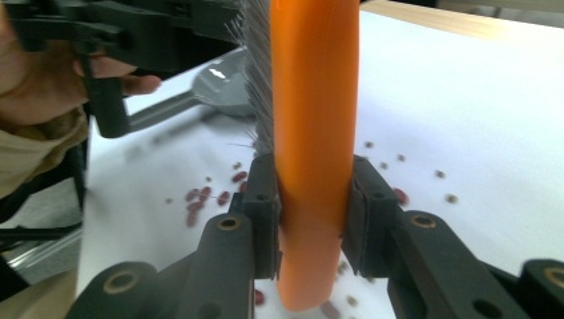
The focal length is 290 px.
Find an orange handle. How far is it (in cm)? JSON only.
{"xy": [314, 24], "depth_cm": 6.6}
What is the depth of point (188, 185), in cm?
29.3
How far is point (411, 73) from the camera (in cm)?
33.6
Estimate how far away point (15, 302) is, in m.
0.333
